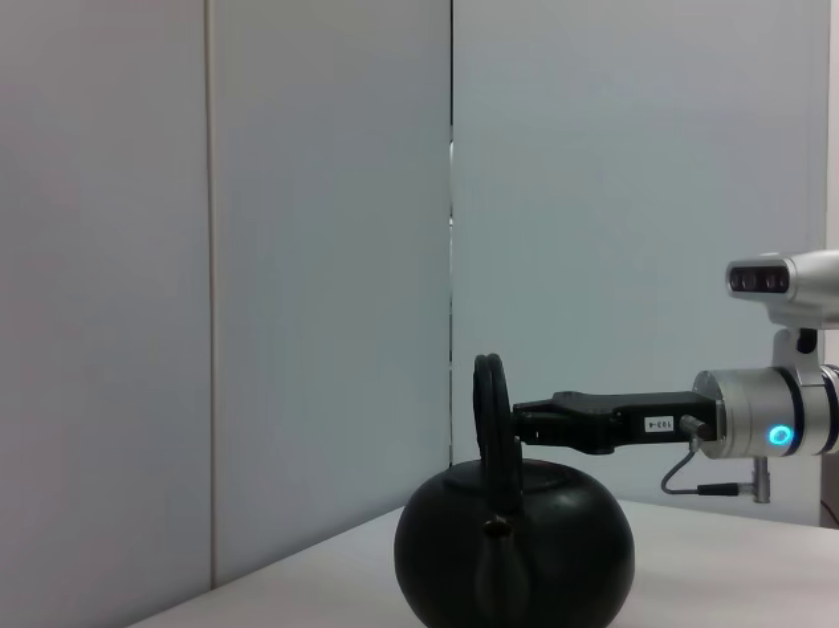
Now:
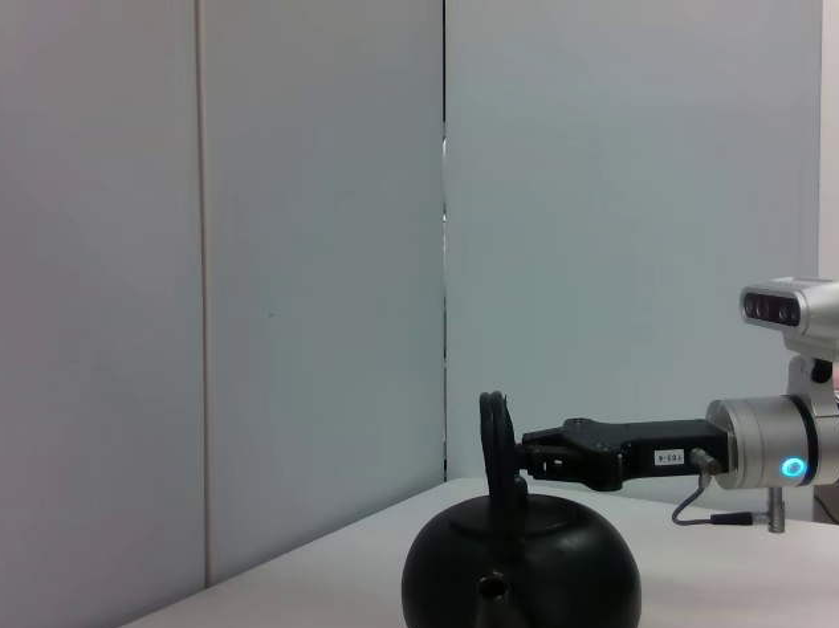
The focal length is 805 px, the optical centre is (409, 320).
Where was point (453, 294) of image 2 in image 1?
[459, 297]
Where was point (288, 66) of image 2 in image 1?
[294, 70]
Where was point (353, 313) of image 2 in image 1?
[358, 315]
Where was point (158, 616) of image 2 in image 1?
[163, 617]
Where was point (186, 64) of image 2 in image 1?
[193, 67]
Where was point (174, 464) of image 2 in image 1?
[180, 465]
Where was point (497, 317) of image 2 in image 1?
[503, 320]
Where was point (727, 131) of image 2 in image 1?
[732, 135]
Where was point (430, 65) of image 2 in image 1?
[436, 69]
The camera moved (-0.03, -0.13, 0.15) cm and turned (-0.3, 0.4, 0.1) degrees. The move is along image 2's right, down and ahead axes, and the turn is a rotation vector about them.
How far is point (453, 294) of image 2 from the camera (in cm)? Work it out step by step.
In image 1: (459, 297)
Lens distortion: small
Corrected for the turn = (459, 297) rotated by (0.3, -0.4, -0.1) degrees = (453, 293)
Disparity in y = 293 - 294 = -1 px, too small to triangulate
Estimated depth ≈ 97.1 cm
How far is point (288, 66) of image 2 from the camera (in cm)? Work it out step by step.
In image 1: (294, 70)
Lens distortion: small
Corrected for the turn = (294, 70) rotated by (0.3, -0.4, -0.1) degrees = (288, 65)
Disparity in y = 65 - 66 = -1 px, too small to triangulate
Estimated depth ≈ 70.9 cm
